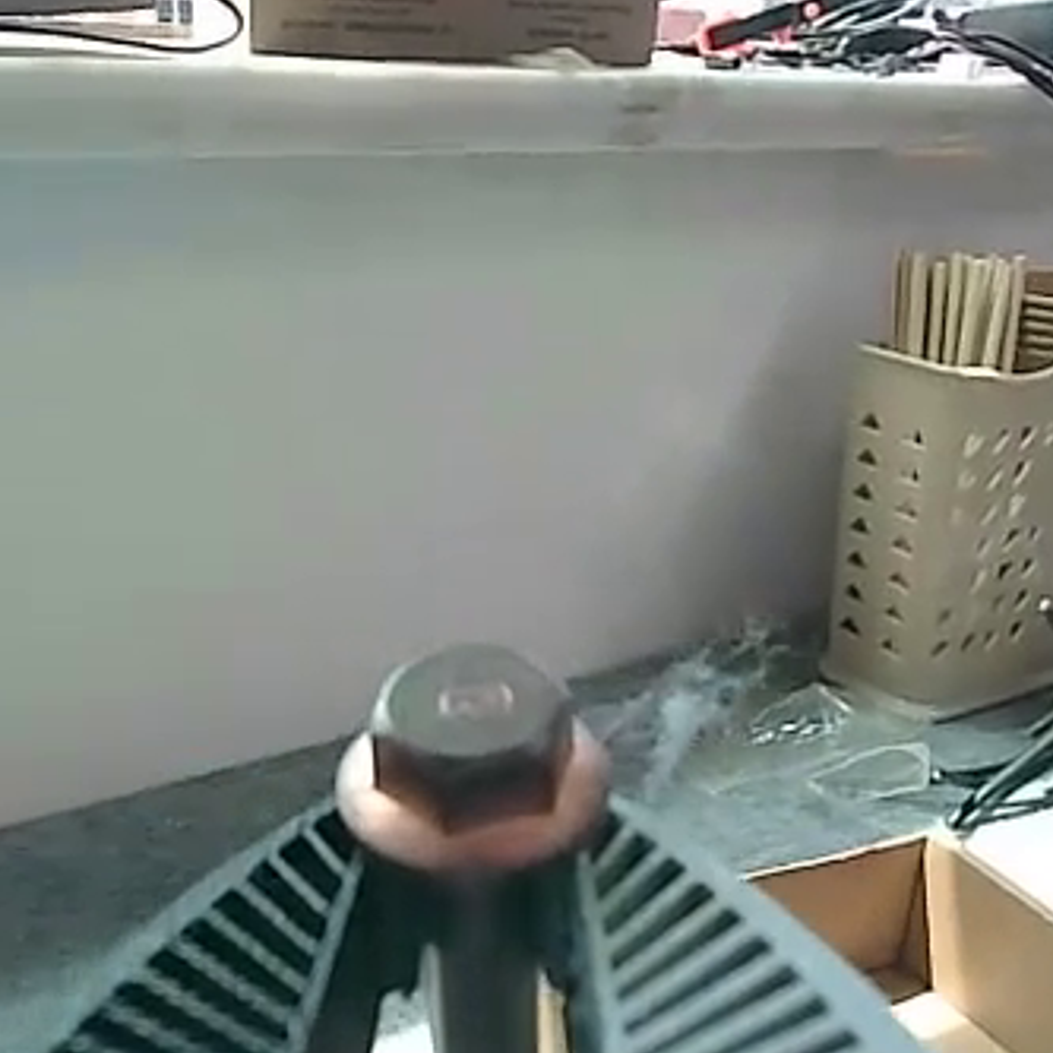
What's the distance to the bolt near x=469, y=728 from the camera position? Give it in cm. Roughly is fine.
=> Approximately 11 cm
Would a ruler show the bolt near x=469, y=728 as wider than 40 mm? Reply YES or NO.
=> NO
